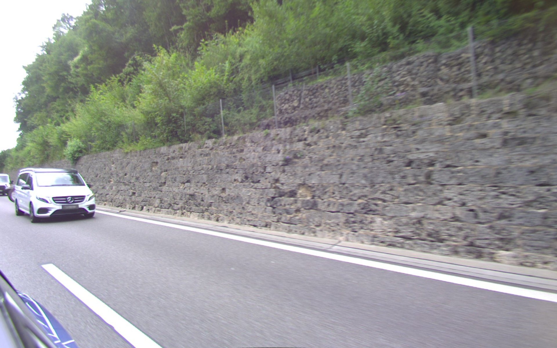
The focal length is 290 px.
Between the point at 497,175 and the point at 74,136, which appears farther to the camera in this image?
the point at 74,136

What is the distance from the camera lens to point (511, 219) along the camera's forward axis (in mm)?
4516

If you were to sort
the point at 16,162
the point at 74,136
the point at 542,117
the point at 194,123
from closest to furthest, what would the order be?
1. the point at 542,117
2. the point at 194,123
3. the point at 74,136
4. the point at 16,162

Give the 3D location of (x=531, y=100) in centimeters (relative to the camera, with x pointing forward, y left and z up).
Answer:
(474, -422, 115)

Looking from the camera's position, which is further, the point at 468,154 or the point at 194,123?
the point at 194,123

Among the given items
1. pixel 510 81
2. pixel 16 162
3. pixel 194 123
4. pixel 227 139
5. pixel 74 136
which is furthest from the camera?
pixel 16 162

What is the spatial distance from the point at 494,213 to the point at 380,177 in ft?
6.61

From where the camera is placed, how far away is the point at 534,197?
4.43 metres

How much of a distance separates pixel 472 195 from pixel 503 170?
2.03 ft

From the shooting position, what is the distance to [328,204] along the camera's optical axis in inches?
263

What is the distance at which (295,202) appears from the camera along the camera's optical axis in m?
7.32

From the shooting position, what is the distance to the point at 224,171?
960cm

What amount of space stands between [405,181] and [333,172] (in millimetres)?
1644

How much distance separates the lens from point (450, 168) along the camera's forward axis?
526 centimetres

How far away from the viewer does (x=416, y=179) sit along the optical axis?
18.4 feet

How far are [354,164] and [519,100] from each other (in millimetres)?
3024

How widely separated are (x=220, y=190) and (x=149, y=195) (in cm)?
471

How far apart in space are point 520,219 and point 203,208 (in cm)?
809

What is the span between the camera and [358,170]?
642cm

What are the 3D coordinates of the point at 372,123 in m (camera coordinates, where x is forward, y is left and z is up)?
(6.50, -2.22, 1.07)

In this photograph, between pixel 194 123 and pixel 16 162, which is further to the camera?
pixel 16 162

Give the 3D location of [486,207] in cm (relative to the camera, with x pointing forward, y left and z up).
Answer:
(475, -348, -55)

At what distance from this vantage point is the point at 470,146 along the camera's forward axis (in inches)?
201
